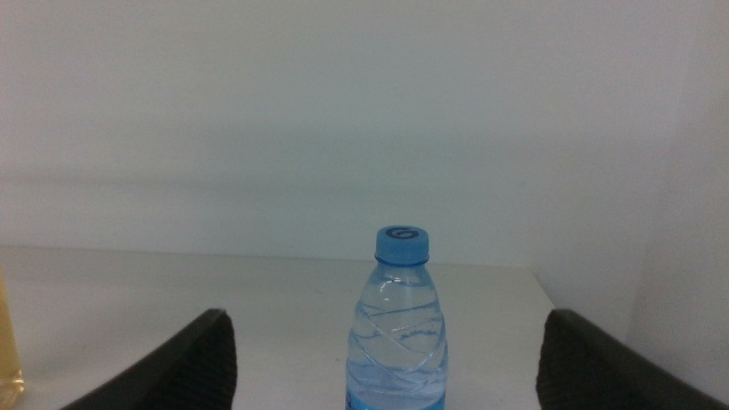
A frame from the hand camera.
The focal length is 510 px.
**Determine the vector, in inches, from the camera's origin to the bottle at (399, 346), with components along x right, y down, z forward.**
1.0, 3.2, 11.8

